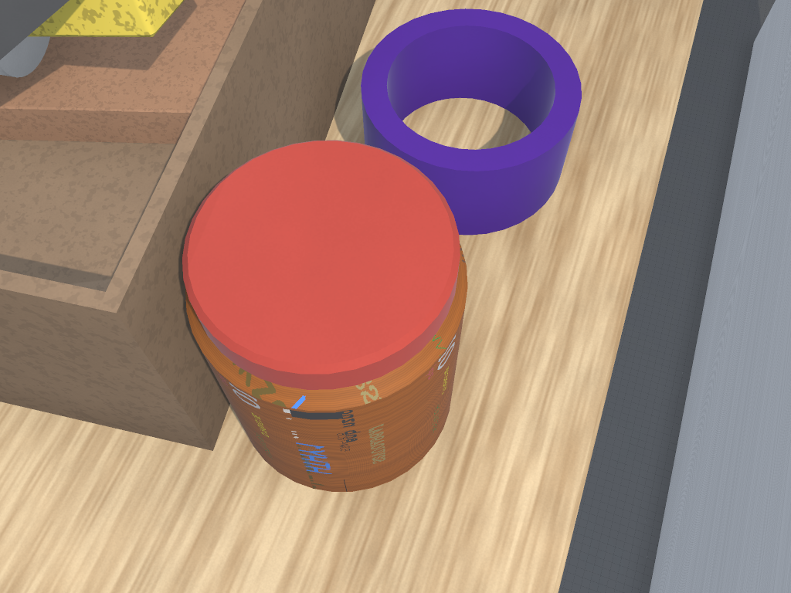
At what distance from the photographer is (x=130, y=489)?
302 millimetres

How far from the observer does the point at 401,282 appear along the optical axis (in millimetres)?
215

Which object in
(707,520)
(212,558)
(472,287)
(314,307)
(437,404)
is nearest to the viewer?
(314,307)

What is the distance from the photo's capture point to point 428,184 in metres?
0.23

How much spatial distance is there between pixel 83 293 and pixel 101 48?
22.6 cm

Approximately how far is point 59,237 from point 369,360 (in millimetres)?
220

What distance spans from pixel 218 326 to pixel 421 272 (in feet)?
0.19

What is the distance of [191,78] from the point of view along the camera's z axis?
374mm

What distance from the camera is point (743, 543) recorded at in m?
0.78

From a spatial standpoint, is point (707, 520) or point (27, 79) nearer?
point (27, 79)

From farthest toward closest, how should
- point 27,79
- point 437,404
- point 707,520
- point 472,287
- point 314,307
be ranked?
point 707,520 > point 27,79 > point 472,287 > point 437,404 > point 314,307

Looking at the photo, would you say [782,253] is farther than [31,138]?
Yes

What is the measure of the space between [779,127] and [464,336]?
1.04 m

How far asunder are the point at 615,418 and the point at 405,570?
98.0 centimetres

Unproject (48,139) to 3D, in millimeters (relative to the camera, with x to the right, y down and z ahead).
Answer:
(-176, -80, 385)

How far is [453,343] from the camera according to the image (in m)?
0.23

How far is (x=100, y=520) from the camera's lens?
296 mm

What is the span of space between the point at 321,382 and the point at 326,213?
5.2 cm

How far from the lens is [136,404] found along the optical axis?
277mm

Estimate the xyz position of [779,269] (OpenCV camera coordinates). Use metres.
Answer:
(0.477, -0.033, 0.943)

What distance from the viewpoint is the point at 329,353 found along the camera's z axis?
20.4 cm

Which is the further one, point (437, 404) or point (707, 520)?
point (707, 520)

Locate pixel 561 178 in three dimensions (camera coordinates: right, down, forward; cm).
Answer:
(8.2, -5.8, 37.6)
